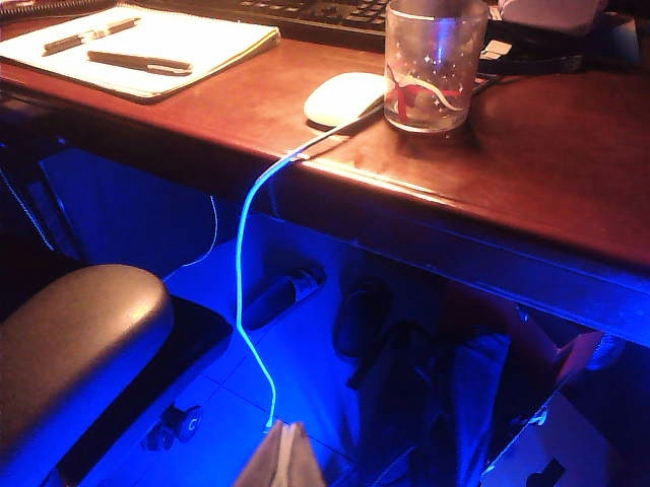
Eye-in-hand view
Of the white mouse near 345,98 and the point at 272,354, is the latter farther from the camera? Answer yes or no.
yes
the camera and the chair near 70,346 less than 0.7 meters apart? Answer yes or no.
yes
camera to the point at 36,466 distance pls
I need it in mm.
268 millimeters
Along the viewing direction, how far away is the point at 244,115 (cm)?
43.1 centimeters
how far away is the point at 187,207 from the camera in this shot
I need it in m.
1.342 meters
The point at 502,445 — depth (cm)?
69.7 centimeters
